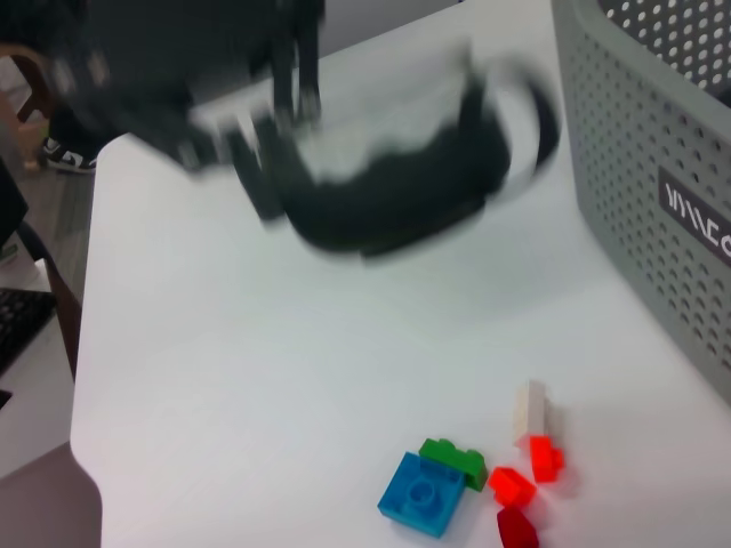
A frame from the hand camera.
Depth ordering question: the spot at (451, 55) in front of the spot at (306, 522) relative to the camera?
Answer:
no
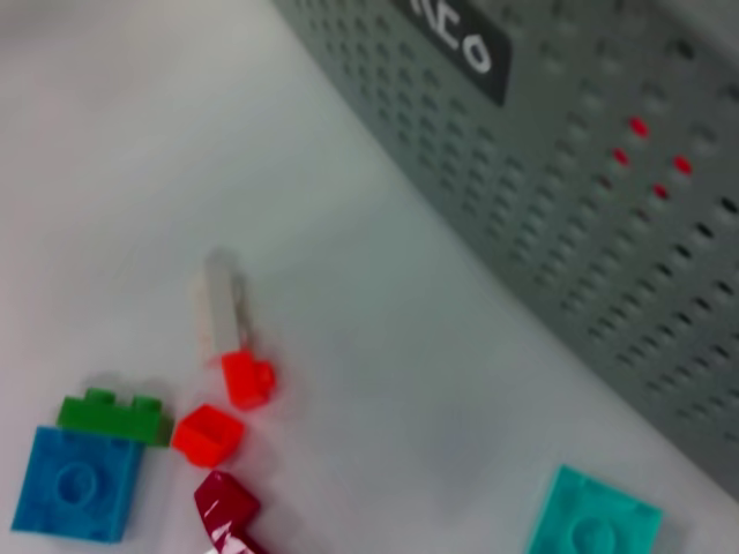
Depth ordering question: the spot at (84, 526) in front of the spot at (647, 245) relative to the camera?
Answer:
no
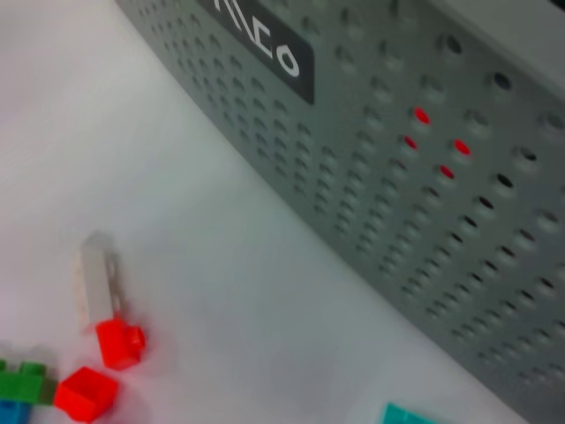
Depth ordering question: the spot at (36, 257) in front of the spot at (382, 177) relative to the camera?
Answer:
no
